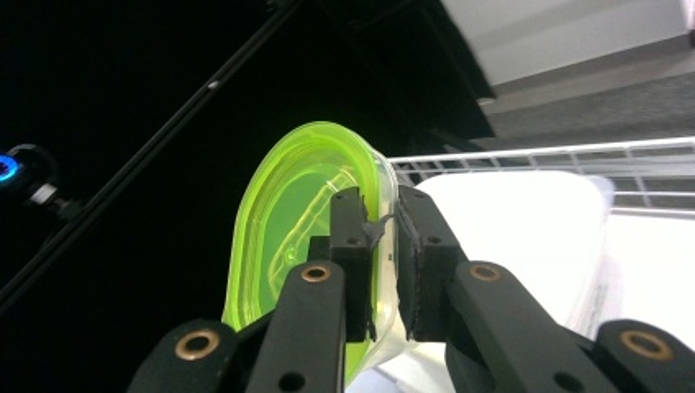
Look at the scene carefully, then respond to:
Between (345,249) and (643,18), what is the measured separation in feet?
5.844

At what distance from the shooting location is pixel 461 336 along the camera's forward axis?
7.0 centimetres

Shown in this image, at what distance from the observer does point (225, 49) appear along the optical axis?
3.834 ft

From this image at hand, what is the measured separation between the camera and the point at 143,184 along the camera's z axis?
100.0 cm

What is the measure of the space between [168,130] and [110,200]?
24.9cm

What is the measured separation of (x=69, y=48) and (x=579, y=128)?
5.569 feet

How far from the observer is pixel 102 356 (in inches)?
37.22

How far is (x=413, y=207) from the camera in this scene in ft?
0.326

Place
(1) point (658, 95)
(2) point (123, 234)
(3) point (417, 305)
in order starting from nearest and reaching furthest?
(3) point (417, 305)
(2) point (123, 234)
(1) point (658, 95)

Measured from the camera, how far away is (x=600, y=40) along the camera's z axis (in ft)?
4.739

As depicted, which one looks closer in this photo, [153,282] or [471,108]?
[153,282]

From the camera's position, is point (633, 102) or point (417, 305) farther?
point (633, 102)

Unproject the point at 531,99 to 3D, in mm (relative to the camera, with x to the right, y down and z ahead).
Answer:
(875, -459, 1676)

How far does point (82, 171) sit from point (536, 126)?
1.648 metres

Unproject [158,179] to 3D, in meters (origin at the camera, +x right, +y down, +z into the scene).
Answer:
(-0.544, -0.048, 1.024)

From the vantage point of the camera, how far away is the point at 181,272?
1063 millimetres

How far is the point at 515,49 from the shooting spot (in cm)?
165.8

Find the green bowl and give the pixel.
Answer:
[282,238]
